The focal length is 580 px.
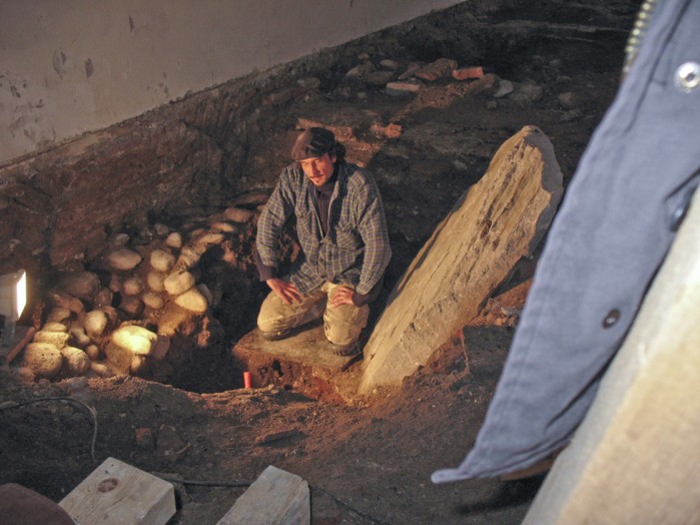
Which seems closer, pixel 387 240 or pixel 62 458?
pixel 62 458

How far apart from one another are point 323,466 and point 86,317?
2335 mm

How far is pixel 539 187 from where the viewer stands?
3335 millimetres

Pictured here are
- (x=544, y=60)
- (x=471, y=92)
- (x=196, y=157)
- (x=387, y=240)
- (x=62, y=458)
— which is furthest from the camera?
(x=544, y=60)

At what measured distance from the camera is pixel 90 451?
111 inches

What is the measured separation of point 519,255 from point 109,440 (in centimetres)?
243

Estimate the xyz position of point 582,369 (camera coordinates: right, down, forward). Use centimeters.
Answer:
(39, 18, 98)

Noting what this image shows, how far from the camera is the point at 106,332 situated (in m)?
4.23

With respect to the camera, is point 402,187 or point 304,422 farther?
point 402,187

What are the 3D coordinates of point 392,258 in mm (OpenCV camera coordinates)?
(371, -31, 5102)

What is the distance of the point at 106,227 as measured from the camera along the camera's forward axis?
4.61 m

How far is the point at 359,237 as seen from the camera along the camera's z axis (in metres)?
4.49

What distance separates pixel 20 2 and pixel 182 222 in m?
2.02

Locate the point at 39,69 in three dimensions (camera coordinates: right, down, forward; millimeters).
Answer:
(-2036, -1265, 3797)

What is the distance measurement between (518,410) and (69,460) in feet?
8.02

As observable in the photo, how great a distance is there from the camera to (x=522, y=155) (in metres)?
3.77

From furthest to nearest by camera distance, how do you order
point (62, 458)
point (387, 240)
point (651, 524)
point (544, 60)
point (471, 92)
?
point (544, 60) > point (471, 92) > point (387, 240) > point (62, 458) > point (651, 524)

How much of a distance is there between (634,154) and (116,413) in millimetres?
2996

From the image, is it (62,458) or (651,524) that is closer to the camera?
(651,524)

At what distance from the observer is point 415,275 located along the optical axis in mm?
4524

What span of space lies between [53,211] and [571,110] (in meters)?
4.97

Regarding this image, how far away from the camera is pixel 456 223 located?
4.35m

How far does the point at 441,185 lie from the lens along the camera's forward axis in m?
5.24
